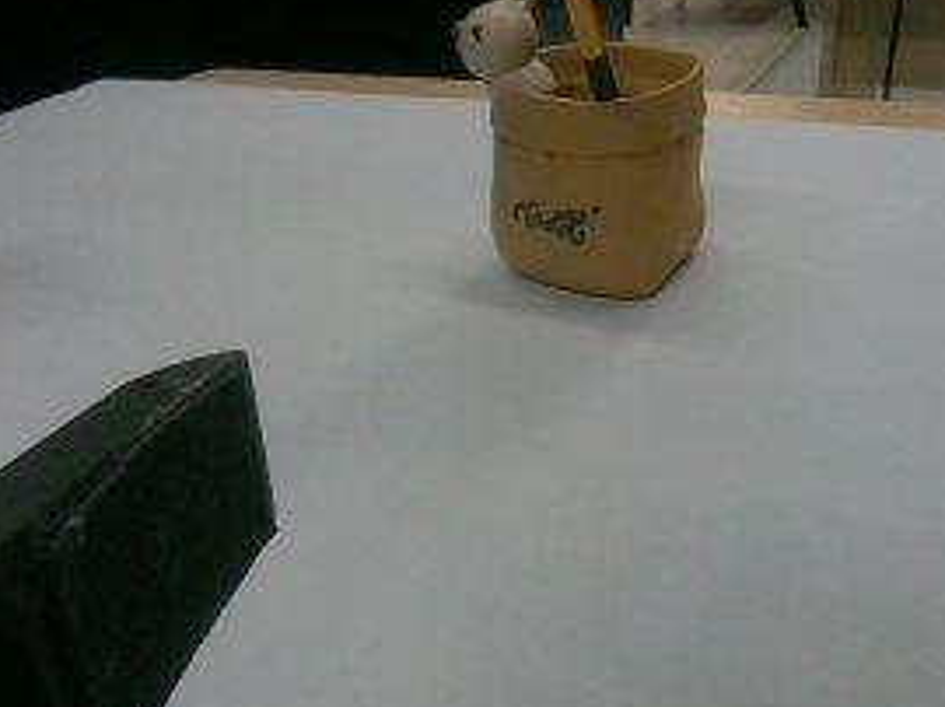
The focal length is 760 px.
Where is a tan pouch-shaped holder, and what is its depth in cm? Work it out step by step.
Position in the image: (600, 197)
Edge pixels: (495, 169), (698, 169)
Apparent size = 698 - 495 = 203 px
Physical size ≈ 7.5 cm
Depth = focal length · physical size / apparent size = 760 · 7.5 / 203 = 28.1 cm
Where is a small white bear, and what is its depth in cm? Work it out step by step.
Position in the image: (495, 36)
Edge pixels: (460, 53), (535, 35)
Apparent size = √((535 - 460)² + (53 - 35)²) = 77 px
Physical size ≈ 2.6 cm
Depth = focal length · physical size / apparent size = 760 · 2.6 / 77 = 25.7 cm
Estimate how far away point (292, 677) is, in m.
0.18
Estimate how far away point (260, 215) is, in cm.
39.2
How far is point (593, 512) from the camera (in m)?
0.21
